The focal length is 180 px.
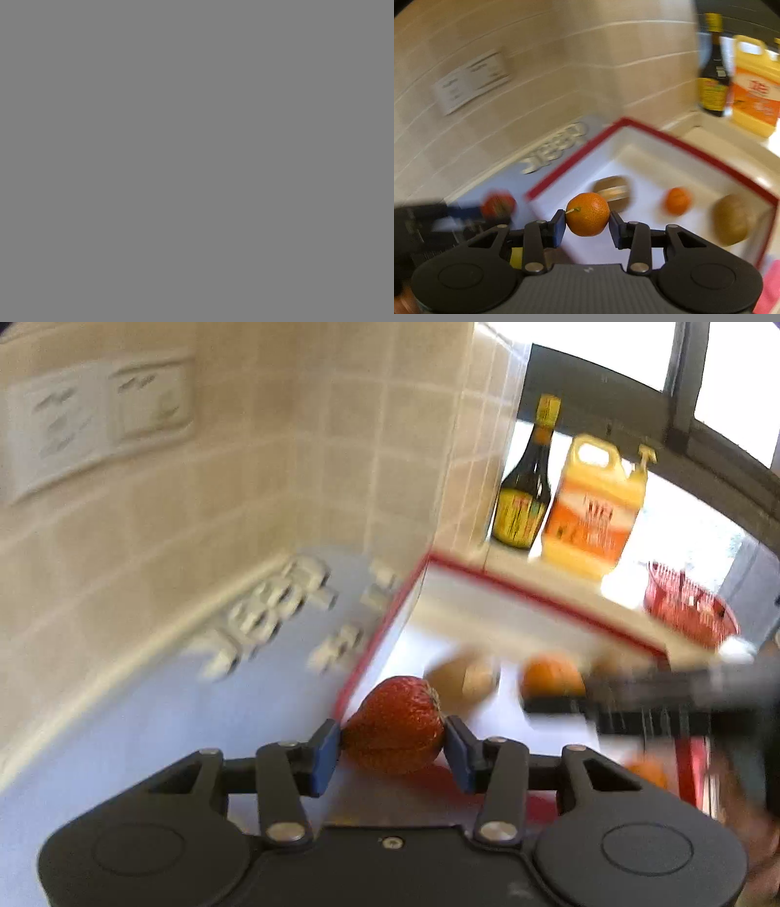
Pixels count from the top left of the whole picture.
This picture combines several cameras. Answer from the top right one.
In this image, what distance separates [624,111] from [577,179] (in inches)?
5.94

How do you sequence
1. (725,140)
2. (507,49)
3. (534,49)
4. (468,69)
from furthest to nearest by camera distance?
1. (725,140)
2. (534,49)
3. (507,49)
4. (468,69)

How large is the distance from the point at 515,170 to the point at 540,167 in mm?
68

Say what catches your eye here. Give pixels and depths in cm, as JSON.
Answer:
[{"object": "small orange", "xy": [587, 213], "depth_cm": 12.0}, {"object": "strawberry", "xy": [498, 204], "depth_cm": 16.3}]

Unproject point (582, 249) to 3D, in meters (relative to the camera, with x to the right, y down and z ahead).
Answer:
(-0.011, 0.118, 0.251)

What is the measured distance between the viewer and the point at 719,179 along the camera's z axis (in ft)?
0.73

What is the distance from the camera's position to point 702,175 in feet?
0.81

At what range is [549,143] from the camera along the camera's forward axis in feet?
1.40

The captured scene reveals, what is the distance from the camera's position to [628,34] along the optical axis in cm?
22.2

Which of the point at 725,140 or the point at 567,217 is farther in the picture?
the point at 725,140

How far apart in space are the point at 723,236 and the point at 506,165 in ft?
1.56

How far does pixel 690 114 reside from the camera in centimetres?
41.1

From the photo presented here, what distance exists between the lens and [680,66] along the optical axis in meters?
0.31

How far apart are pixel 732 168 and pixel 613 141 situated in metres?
0.21

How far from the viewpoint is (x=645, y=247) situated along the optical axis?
6.9cm

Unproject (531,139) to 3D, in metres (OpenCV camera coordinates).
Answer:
(-0.149, -0.079, 0.443)

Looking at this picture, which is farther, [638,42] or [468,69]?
[468,69]

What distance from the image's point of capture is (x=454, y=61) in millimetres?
237
